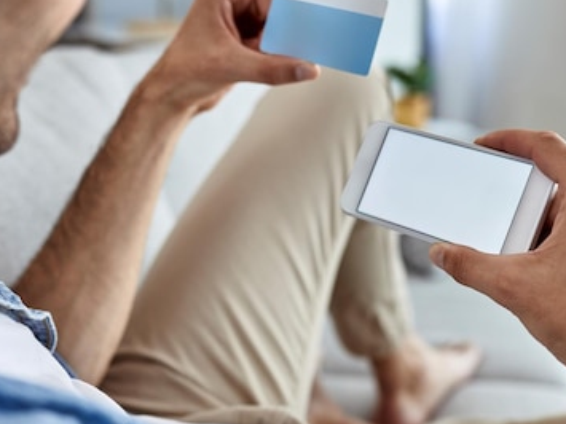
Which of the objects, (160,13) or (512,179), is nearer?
(512,179)

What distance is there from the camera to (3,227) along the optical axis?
984 mm

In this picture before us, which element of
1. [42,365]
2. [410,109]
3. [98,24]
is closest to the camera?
[42,365]

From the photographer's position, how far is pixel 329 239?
3.30ft

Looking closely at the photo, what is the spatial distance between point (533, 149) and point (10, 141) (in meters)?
0.36

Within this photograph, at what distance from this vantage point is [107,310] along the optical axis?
0.87 m

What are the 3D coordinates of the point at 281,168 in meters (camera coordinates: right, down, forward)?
(0.00, -0.05, 1.01)

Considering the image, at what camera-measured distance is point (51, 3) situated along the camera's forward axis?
502mm

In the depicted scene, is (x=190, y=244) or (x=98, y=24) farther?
(x=98, y=24)

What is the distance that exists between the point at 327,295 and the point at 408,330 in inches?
10.9

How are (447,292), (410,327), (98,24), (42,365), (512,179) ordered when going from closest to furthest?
1. (42,365)
2. (512,179)
3. (410,327)
4. (447,292)
5. (98,24)

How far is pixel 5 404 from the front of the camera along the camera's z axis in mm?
464

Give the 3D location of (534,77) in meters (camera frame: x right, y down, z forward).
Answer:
(0.84, -0.45, 3.22)

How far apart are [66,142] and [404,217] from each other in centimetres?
51

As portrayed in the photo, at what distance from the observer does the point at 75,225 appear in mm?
883

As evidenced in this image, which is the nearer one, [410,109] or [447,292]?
[447,292]

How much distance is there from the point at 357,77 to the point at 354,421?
0.41 m

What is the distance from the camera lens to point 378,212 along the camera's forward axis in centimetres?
80

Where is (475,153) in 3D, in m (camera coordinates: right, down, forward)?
(0.15, -0.05, 0.76)

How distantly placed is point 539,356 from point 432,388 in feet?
0.69

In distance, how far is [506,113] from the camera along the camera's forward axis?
136 inches

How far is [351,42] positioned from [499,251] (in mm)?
231

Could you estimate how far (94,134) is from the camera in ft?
3.90
